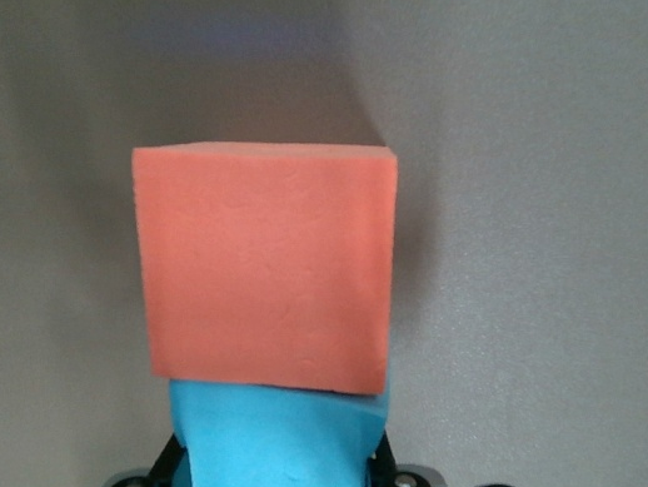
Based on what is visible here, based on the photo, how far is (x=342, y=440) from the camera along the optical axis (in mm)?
125

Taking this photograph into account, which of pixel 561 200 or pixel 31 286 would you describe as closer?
pixel 561 200

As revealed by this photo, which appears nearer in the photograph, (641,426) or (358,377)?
(358,377)

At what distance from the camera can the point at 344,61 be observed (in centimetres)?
15.8

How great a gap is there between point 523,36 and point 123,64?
130 millimetres

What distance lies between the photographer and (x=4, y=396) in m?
0.198

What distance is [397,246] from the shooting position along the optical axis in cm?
16.9

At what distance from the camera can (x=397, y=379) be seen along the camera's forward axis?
7.07 inches

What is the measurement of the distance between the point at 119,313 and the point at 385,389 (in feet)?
0.367

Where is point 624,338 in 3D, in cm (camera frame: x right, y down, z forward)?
(10.5, 3.3, 16.9)

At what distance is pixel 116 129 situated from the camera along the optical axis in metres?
0.168

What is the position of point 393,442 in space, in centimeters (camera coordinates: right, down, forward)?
(2.7, 7.8, 18.6)

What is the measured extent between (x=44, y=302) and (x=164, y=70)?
101mm

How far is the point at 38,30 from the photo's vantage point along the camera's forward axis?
16.3 cm

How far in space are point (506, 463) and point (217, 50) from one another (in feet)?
0.602

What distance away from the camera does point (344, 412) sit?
123mm

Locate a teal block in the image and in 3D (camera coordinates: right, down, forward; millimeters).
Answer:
(280,472), at (-12, 62, 129)

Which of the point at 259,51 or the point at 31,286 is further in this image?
the point at 31,286
